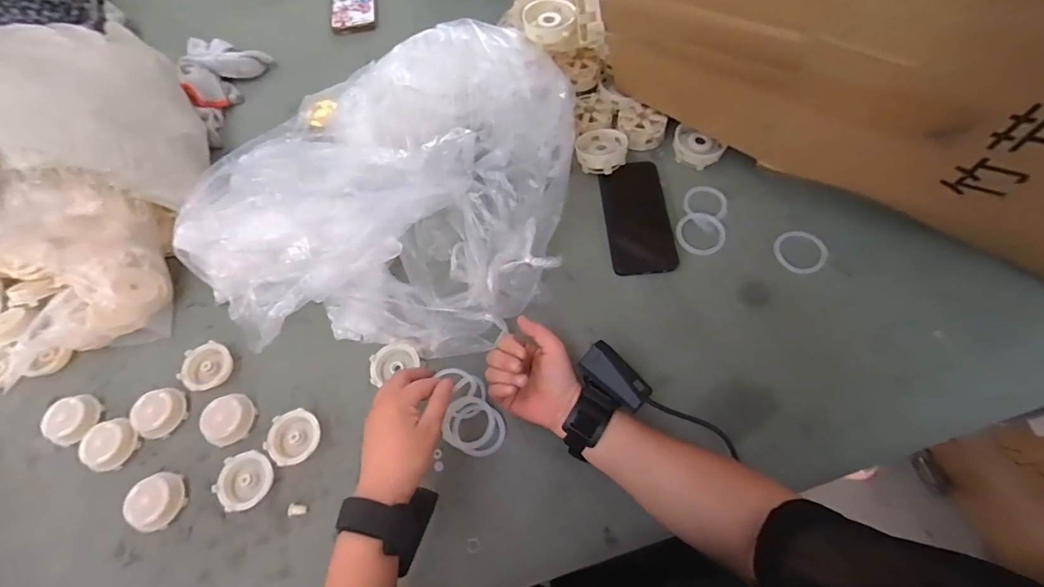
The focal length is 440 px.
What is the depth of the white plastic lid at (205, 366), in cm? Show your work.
Endpoints: (181, 366), (233, 366)
Real size ≈ 6.1 cm
Apparent size = 233 - 181 = 52 px
Depth = focal length * real size / apparent size = 440 * 6.1 / 52 = 51.6 cm
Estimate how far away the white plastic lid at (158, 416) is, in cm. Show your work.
Endpoints: (129, 413), (187, 413)
Real size ≈ 6.4 cm
Apparent size = 187 - 129 = 58 px
Depth = focal length * real size / apparent size = 440 * 6.4 / 58 = 48.6 cm
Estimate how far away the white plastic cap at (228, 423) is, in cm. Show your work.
Endpoints: (198, 420), (255, 420)
Real size ≈ 6.2 cm
Apparent size = 255 - 198 = 57 px
Depth = focal length * real size / apparent size = 440 * 6.2 / 57 = 47.9 cm
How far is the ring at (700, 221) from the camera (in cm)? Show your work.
Endpoints: (675, 234), (726, 234)
Real size ≈ 6.4 cm
Apparent size = 726 - 675 = 51 px
Depth = focal length * real size / apparent size = 440 * 6.4 / 51 = 55.2 cm
